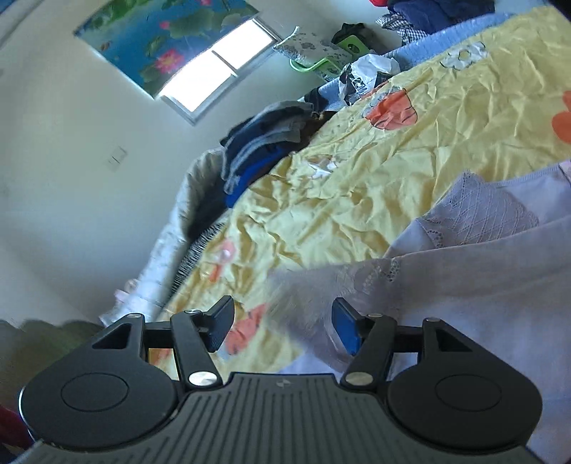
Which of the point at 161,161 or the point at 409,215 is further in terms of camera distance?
the point at 161,161

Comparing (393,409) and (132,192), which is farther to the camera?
(132,192)

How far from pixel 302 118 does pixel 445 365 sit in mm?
620

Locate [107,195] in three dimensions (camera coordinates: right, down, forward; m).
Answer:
(-1.293, -0.323, 1.642)

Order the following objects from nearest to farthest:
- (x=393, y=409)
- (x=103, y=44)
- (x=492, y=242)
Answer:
(x=393, y=409)
(x=492, y=242)
(x=103, y=44)

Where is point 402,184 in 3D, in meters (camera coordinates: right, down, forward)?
(0.120, -0.054, 0.242)

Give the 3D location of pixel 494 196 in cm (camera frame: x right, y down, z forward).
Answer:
(15.3, -3.1, 14.5)

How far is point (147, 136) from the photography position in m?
1.668

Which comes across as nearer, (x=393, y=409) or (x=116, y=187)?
(x=393, y=409)

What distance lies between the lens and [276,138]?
1.771ft

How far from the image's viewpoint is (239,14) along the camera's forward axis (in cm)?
163.8

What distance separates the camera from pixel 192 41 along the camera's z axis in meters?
1.575

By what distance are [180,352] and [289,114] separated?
60.2cm

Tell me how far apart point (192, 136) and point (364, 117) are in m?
1.680

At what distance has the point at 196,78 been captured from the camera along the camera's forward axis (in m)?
1.709

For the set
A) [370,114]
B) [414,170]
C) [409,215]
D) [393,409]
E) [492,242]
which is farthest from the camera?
[370,114]

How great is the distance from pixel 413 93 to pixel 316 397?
44.4cm

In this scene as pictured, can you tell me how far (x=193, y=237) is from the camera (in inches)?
34.53

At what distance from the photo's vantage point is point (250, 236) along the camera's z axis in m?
0.439

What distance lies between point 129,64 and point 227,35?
32.78 inches

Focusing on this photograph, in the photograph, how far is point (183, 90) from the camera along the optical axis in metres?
1.698

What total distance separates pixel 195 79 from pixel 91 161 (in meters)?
1.011

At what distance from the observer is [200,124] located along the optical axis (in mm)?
1789
